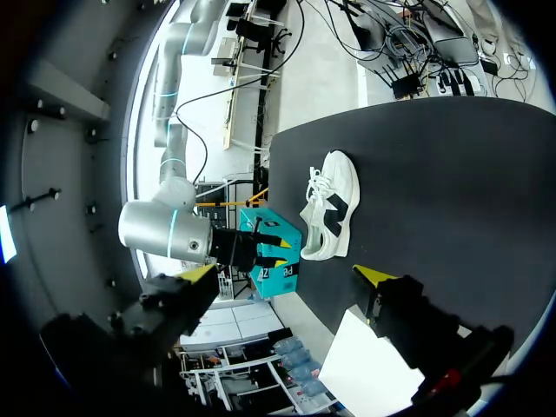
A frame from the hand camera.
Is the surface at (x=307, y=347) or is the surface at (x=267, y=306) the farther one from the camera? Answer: surface at (x=267, y=306)
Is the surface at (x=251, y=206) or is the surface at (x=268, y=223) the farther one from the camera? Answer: surface at (x=251, y=206)
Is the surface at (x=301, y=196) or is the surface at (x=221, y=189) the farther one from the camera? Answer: surface at (x=221, y=189)
